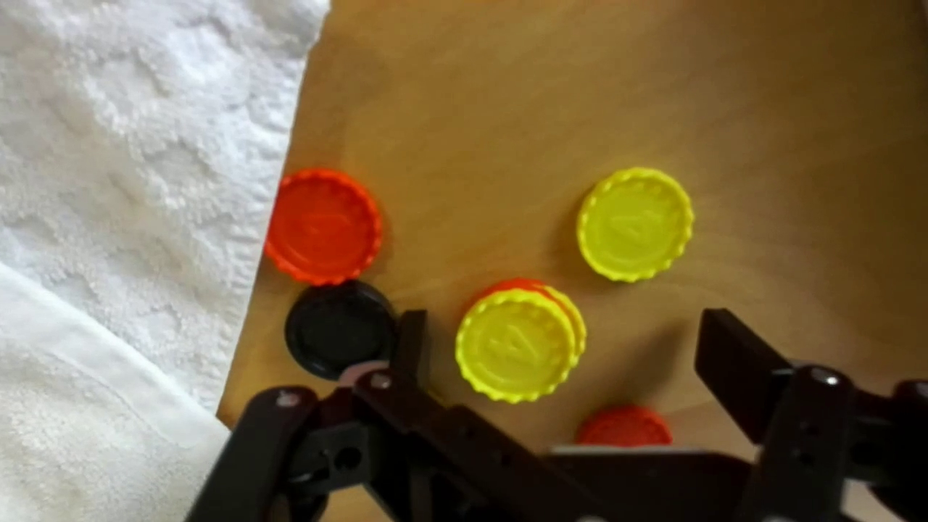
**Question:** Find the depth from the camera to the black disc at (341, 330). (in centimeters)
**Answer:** About 15.2 cm

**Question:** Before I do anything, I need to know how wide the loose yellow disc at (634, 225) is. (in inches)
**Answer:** About 1.3 in

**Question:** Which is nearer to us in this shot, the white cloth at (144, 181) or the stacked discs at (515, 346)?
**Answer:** The white cloth

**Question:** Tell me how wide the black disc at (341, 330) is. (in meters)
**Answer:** About 0.032 m

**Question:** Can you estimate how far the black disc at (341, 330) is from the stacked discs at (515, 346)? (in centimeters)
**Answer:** About 5.0 cm

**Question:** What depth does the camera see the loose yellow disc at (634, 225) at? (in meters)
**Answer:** About 0.146 m

